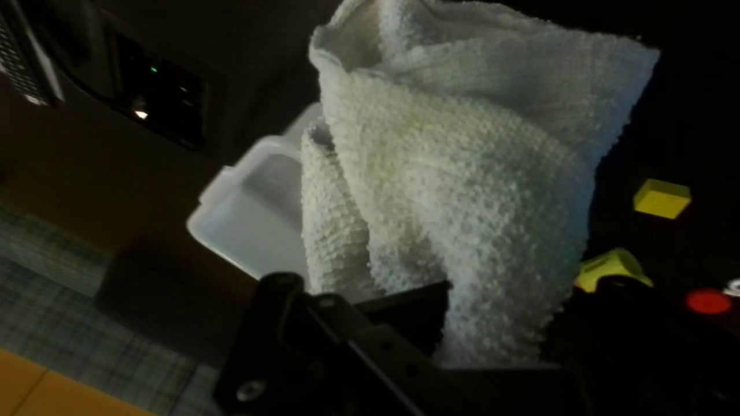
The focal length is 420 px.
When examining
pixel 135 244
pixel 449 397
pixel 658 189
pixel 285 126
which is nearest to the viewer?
pixel 449 397

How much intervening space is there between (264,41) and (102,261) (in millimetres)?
909

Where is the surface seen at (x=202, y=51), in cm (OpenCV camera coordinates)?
(-17.0, -15.9, 42.5)

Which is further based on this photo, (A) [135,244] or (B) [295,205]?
(A) [135,244]

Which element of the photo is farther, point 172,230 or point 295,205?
point 172,230

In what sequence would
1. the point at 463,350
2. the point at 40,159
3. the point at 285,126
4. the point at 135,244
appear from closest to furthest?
the point at 463,350
the point at 285,126
the point at 40,159
the point at 135,244

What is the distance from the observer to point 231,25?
15.27 inches

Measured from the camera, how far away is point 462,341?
0.12 m

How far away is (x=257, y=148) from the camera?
35.5cm

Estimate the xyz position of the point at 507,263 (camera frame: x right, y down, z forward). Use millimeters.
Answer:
(37, 15, 116)

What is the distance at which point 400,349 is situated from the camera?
90 millimetres

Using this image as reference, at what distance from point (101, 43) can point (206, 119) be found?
0.425 ft

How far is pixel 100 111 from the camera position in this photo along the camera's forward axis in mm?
567

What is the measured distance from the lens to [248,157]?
365mm

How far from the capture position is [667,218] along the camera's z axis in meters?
0.39

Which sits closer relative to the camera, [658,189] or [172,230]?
[658,189]

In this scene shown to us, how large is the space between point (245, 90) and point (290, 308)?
38.4cm

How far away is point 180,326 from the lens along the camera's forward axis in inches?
41.73

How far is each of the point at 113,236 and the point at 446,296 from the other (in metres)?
1.00

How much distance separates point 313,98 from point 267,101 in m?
0.06

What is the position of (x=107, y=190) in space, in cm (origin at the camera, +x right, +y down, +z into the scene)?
(-47.0, -3.6, 75.5)

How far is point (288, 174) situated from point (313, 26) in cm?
20.7

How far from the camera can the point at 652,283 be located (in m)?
0.47
